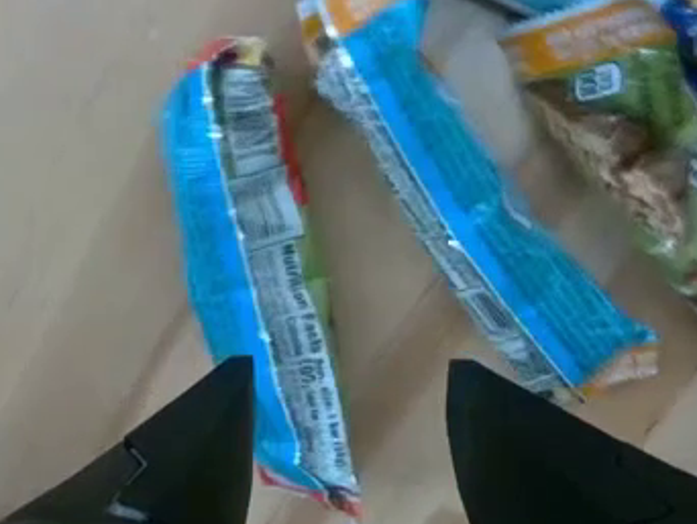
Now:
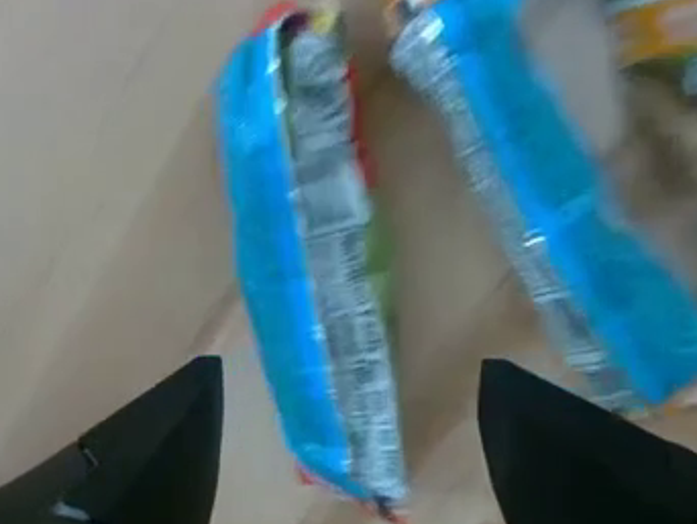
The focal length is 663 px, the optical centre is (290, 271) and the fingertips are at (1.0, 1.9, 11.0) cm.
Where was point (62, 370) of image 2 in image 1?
[31, 391]
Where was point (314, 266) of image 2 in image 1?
[257, 276]
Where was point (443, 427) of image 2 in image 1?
[390, 421]
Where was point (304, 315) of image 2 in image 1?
[251, 320]
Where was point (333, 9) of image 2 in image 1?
[259, 46]
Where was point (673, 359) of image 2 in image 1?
[588, 342]
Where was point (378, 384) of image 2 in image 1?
[324, 381]
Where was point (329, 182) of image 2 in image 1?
[265, 199]
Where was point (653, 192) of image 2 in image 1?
[553, 193]
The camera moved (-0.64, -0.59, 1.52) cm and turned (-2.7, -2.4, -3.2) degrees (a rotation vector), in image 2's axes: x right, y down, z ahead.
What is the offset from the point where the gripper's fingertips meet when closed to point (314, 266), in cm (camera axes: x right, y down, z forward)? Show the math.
Same point in image 1: (257, 276)
Lens distortion: small
Corrected for the turn = (257, 276) rotated by (2.7, 2.4, 3.2) degrees = (285, 244)
Disparity in x = 285 - 314 = -29 px
Pixels from centre = 285 - 290 = -5 px
Depth = (focal length * move right - pixels from centre * move ahead) / disparity = (663 * (-0.64) - (-5) * 1.52) / (-29) = (-424.32 - (-7.6)) / (-29) = -416.72 / (-29) = 14.4 cm
Right of the camera = (x - centre x) * depth / focal length = (314 - 290) * 14.4 / 663 = 0.5 cm
Down from the camera = (y - centre y) * depth / focal length = (266 - 271) * 14.4 / 663 = -0.1 cm
Offset = (right, down, depth) - fingertips = (0.5, -0.1, 14.4) - (1.0, 1.9, 11.0) = (-0.5, -2.0, 3.4) cm
Between the fingers? no
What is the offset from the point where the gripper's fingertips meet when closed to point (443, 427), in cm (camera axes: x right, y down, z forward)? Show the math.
Same point in image 1: (390, 421)
Lens distortion: small
Corrected for the turn = (390, 421) rotated by (2.7, 2.4, 3.2) degrees = (410, 395)
Disparity in x = 410 - 443 = -33 px
Pixels from centre = 410 - 290 = 120 px
Depth = (focal length * move right - pixels from centre * move ahead) / disparity = (663 * (-0.64) - 120 * 1.52) / (-33) = (-424.32 - 182.4) / (-33) = -606.72 / (-33) = 18.4 cm
Right of the camera = (x - centre x) * depth / focal length = (443 - 290) * 18.4 / 663 = 4.2 cm
Down from the camera = (y - centre y) * depth / focal length = (427 - 271) * 18.4 / 663 = 4.3 cm
Offset = (right, down, depth) - fingertips = (4.2, 4.3, 18.4) - (1.0, 1.9, 11.0) = (3.2, 2.4, 7.4) cm
Between the fingers? no
